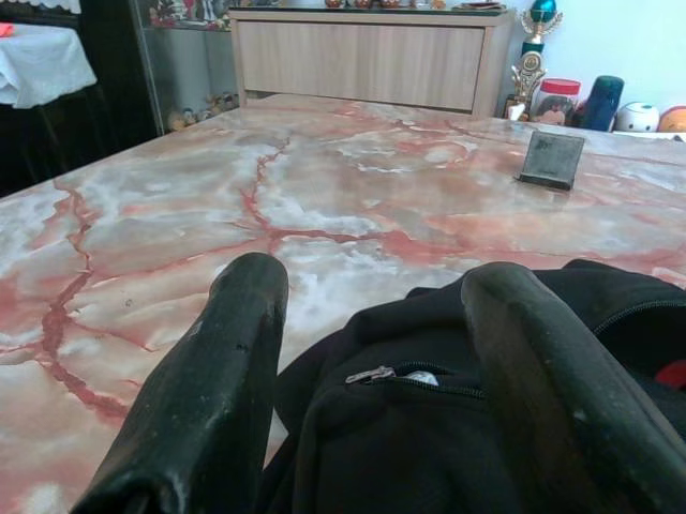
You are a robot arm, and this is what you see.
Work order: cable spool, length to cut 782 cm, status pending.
Query: Next: the point at column 448, row 25 or the point at column 392, row 258, which is closer to the camera? Reply in plain English.
Result: Looking at the point at column 448, row 25 and the point at column 392, row 258, what sits nearer the lens is the point at column 392, row 258.
Query: The point at column 400, row 342 closer than 18 inches to the lens?
Result: Yep.
Query: whats closer to the camera the point at column 220, row 183 or the spot seen at column 430, row 363
Reply in plain English.
Result: Of the point at column 220, row 183 and the spot seen at column 430, row 363, the lower depth value goes to the spot seen at column 430, row 363.
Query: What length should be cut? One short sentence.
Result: The length to cut is 782 cm.
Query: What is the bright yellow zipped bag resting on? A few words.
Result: The bag is black, on the table
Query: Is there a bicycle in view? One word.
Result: No
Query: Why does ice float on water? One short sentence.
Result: Ice floats because it is less dense than liquid water.
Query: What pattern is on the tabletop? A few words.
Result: Marble-like with reddish veins
